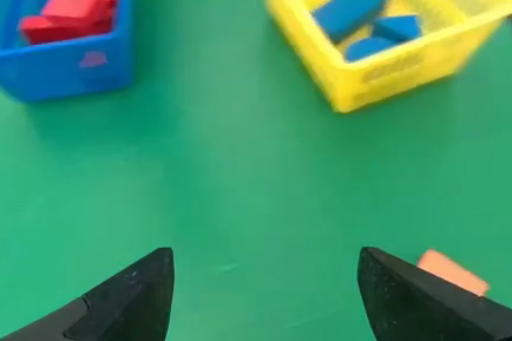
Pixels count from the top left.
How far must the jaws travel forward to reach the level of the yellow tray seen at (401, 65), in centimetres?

Approx. 15.2 centimetres.

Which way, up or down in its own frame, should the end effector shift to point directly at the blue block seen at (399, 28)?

Up.

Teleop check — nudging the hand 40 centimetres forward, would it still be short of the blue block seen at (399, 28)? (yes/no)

No.

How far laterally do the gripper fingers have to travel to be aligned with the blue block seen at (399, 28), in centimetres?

Right by 10.8 centimetres.

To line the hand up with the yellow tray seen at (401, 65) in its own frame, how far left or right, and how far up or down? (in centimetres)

Right by 9.4 centimetres, up by 5.6 centimetres.

